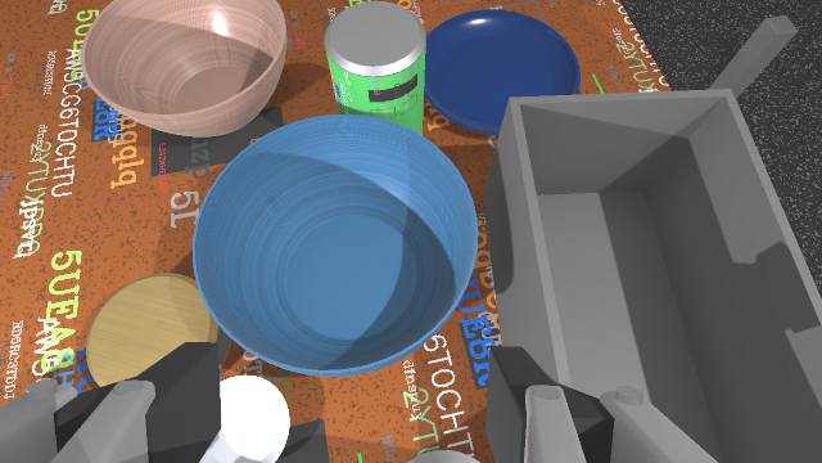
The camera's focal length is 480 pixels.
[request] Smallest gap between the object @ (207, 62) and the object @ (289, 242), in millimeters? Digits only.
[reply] 51
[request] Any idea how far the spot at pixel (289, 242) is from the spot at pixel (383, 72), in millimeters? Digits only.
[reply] 150
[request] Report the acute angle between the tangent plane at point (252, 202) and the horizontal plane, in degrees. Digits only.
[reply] 70
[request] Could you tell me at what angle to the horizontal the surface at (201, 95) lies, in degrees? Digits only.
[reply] 0
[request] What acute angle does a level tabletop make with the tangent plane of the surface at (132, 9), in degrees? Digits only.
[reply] 76
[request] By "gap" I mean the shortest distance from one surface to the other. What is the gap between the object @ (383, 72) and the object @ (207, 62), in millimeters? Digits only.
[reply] 49
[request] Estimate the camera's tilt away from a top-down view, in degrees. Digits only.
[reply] 25
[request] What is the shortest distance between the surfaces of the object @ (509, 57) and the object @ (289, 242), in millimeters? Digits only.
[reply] 80
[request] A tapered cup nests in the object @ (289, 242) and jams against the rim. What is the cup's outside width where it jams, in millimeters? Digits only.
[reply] 168
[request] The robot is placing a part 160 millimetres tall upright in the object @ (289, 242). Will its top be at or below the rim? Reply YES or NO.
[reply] NO
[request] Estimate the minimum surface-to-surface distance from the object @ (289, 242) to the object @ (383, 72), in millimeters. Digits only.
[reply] 5
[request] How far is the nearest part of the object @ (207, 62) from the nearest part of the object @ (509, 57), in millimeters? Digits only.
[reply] 113
